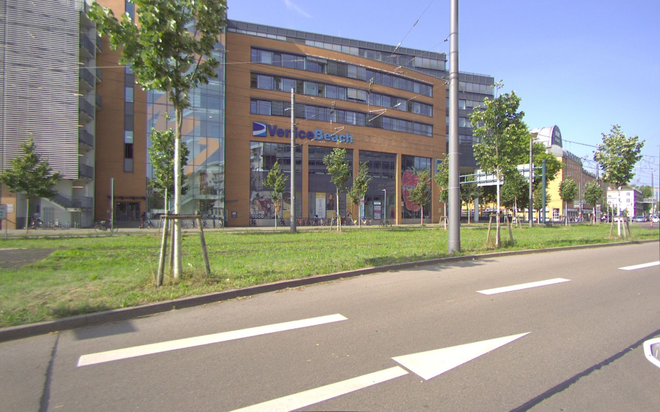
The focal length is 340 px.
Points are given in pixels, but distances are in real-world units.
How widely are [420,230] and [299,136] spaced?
2507 cm

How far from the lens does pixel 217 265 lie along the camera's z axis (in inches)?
323

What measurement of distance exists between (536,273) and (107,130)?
144 feet

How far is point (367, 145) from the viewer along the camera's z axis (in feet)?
161

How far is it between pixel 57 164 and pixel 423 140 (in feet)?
154

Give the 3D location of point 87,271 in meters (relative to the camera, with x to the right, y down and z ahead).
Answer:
(-5.16, 1.28, 7.14)

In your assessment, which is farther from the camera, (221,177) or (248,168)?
(248,168)

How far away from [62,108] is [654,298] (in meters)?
44.2

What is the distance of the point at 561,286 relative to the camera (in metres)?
6.44

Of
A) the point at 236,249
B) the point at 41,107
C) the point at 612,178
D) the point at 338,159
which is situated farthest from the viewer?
the point at 41,107

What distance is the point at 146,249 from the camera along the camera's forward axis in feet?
40.8

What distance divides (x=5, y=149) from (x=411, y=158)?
4954 cm

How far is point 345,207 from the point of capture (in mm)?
47942

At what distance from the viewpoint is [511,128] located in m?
12.5

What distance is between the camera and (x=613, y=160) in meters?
18.6

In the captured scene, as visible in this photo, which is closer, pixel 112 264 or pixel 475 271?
pixel 475 271

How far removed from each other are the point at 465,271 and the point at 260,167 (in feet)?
126

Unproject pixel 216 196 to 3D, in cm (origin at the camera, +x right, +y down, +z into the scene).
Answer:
(-1335, -132, 3889)

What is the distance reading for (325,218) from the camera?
151 feet

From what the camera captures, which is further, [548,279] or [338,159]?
[338,159]

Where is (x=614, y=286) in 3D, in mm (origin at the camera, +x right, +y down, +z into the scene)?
(5454, 1449, 6545)

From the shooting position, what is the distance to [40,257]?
32.3 ft

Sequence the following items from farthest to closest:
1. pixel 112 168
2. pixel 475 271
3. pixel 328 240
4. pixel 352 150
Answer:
pixel 352 150, pixel 112 168, pixel 328 240, pixel 475 271
